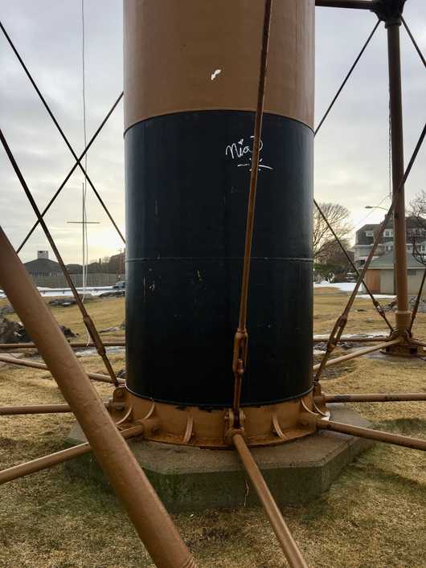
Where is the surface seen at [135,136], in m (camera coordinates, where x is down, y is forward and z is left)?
(-1.11, 3.58, 0.58)

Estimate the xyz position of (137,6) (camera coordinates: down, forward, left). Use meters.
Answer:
(-2.03, 3.49, 0.55)

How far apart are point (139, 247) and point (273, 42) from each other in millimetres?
1729

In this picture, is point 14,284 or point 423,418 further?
point 423,418

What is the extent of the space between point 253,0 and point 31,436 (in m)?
4.06

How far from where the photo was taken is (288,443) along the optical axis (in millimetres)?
3465

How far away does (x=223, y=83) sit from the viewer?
10.7 ft

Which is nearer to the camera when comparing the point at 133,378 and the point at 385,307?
the point at 133,378

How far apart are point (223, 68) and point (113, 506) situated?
305cm

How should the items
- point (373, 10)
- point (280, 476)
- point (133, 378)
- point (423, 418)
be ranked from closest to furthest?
point (280, 476)
point (133, 378)
point (423, 418)
point (373, 10)

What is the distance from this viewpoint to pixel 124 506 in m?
1.60

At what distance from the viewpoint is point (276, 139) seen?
3.38 m

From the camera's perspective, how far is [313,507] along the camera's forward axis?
10.3 ft

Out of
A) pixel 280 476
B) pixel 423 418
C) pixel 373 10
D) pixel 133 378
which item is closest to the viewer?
pixel 280 476

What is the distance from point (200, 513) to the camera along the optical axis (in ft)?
10.1

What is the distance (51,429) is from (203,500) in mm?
2151

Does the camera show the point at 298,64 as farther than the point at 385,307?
No

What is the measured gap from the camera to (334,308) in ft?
68.3

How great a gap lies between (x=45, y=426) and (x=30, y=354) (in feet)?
17.4

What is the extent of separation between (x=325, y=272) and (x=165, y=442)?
49.6 meters

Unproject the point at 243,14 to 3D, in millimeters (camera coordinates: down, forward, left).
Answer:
(-1817, 3213, -208)

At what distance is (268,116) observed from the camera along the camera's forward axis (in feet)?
11.0

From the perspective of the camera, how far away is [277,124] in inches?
133
